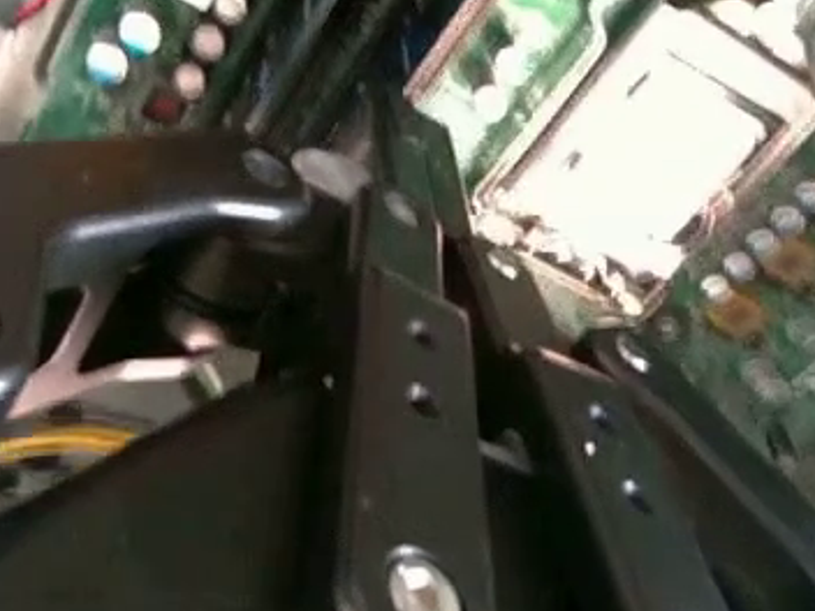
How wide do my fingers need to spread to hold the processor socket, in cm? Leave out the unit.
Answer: 6
